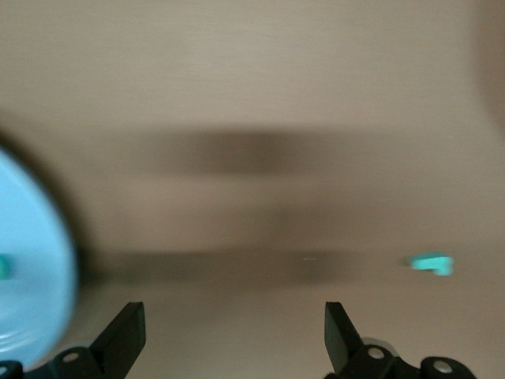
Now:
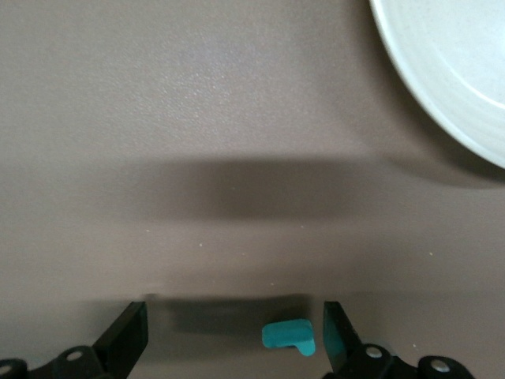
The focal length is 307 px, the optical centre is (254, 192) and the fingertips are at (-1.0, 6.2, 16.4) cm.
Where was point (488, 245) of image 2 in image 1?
out of view
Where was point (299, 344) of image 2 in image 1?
[435, 267]
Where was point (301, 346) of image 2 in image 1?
[435, 269]
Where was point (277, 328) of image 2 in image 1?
[419, 257]
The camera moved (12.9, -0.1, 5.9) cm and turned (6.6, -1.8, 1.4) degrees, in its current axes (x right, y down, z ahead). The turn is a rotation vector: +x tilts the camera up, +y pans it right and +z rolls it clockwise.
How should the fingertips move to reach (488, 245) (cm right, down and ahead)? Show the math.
In image 1: out of view, so can't triangulate
Depth by eye ≈ 15.2 cm
Right of the camera = (x - centre x) × depth / focal length = (488 - 254) × 15.2 / 307 = 11.6 cm
Down from the camera = (y - centre y) × depth / focal length = (245 - 192) × 15.2 / 307 = 2.6 cm
Offset = (right, down, depth) - fingertips = (11.6, 2.6, 15.2) - (-1.0, 6.2, 16.4) = (12.6, -3.6, -1.2) cm
Between the fingers? no
